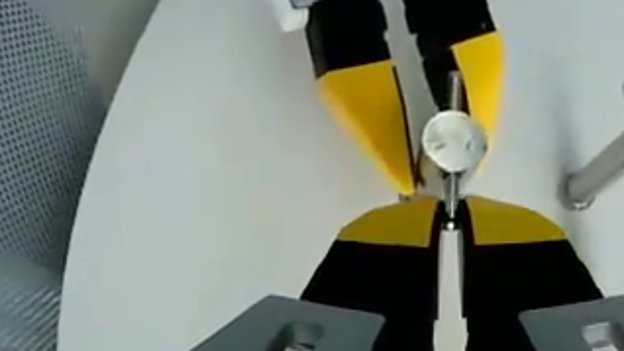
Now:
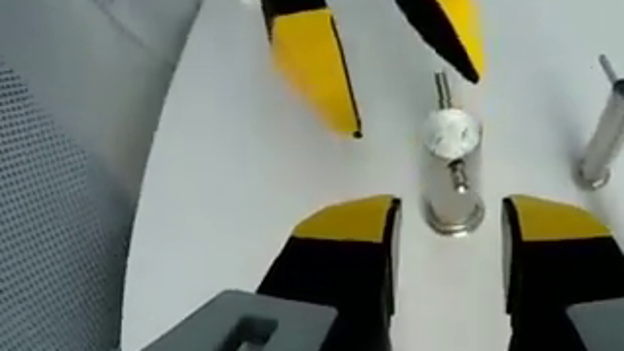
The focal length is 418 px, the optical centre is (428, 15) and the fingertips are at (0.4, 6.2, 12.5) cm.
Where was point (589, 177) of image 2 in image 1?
[574, 196]
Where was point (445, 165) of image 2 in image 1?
[441, 173]
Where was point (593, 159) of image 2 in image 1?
[584, 181]
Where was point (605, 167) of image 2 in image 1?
[593, 193]
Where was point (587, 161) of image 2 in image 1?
[577, 180]
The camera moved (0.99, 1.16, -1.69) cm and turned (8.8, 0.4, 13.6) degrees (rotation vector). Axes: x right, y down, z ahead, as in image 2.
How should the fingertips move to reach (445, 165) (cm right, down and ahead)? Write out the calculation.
Match in image 1: (441, 173)
Lens distortion: small
Without the rotation = (441, 173) rotated by (-8.8, -0.4, -13.6) degrees = (486, 243)
Shift in y = 243 - 165 = 78 px
Pixels from centre = 243 - 15 = 228 px
Depth = (focal length · move down - pixels from centre · move ahead) / shift = (418 · 1.16 - 228 · (-1.69)) / 78 = (484.88 - (-385.32)) / 78 = 870.2 / 78 = 11.2 cm
Right of the camera ≈ 0.5 cm
Down from the camera ≈ 4.2 cm
Offset = (right, down, depth) - fingertips = (0.5, 4.2, 11.2) - (0.4, 6.2, 12.5) = (0.1, -2.0, -1.3) cm
Would closing now pinch that exact spot? no
